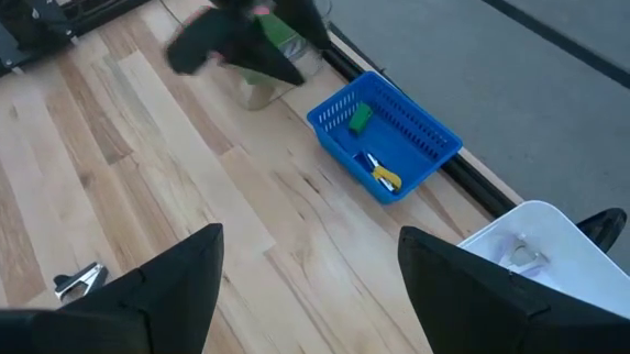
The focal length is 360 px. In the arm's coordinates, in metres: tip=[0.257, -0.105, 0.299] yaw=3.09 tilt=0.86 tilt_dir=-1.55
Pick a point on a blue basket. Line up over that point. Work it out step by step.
Blue basket: at (404, 137)
Going straight down, the gripper lands at: (314, 333)
Error right in the image ≈ 0.129 m
Error up in the image ≈ 0.238 m
Image right, in the arm's axes = (cos(yaw), sin(yaw)) = (cos(3.09), sin(3.09)) = (-0.999, 0.052)
Image up, in the arm's axes = (-sin(yaw), cos(yaw)) = (-0.052, -0.999)
Move = error right × image right + error up × image up = 0.129 × (-0.999, 0.052) + 0.238 × (-0.052, -0.999) = (-0.141, -0.231) m
New position = tip + move = (0.257, -0.105) + (-0.141, -0.231) = (0.116, -0.336) m
Length of the move = √((-0.141)² + (-0.231)²) = 0.271 m
Lined up already (within 0.02 m)? 0.271 ≥ 0.02, so no
